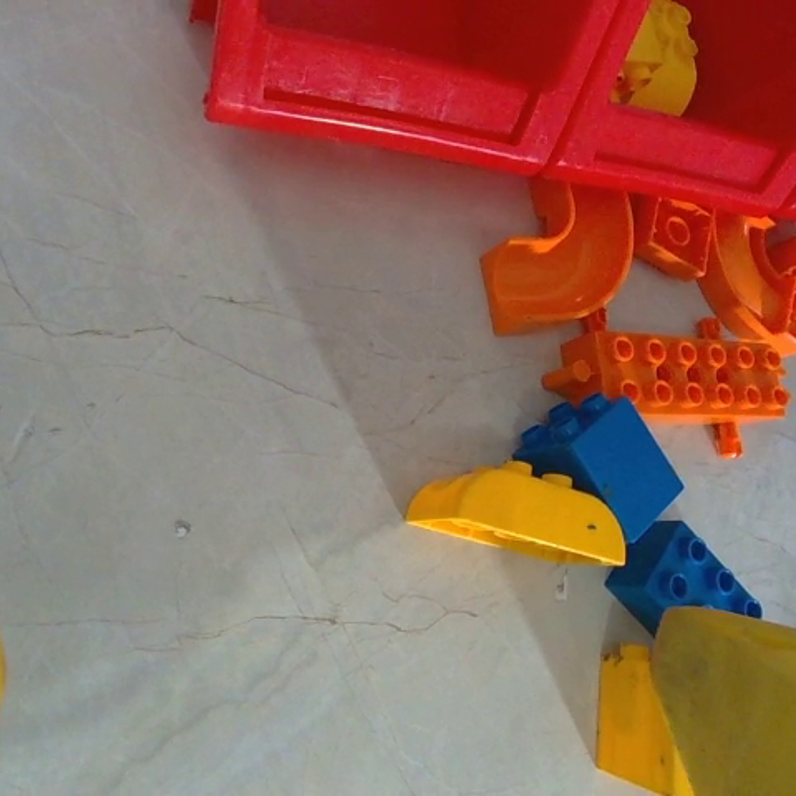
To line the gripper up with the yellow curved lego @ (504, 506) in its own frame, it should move 54 millimeters right and 40 millimeters down.
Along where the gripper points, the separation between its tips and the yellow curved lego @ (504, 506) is 91 millimeters.
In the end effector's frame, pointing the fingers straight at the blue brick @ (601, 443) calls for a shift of 91 millimeters right and 33 millimeters down.
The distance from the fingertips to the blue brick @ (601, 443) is 150 millimeters.
